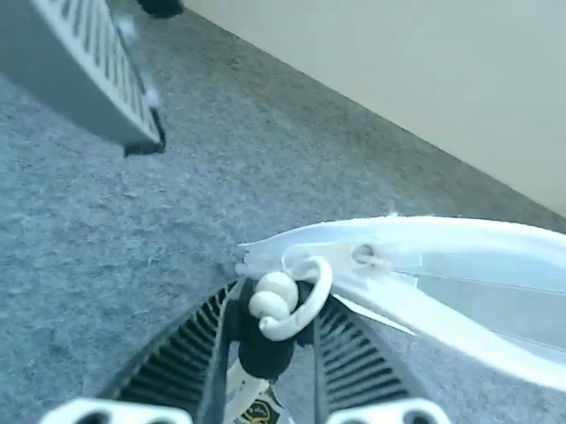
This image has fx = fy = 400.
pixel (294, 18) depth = 18.8 inches.
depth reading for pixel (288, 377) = 10.2 inches.
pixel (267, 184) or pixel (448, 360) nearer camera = Pixel (448, 360).
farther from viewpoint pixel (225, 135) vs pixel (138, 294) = Pixel (225, 135).
